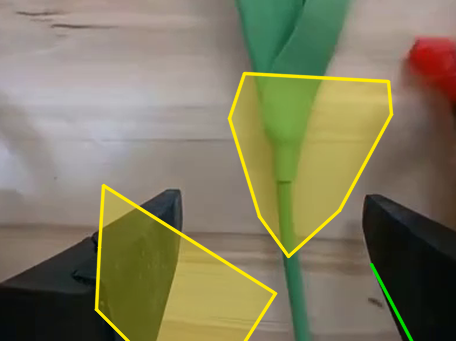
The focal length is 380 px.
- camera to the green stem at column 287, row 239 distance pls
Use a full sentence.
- The green stem at column 287, row 239 sits 0.112 meters from the camera.
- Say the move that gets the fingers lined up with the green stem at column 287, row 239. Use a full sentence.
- Lining the jaws up with the green stem at column 287, row 239 requires a translation of 0.003 meters right and 0.009 meters down.
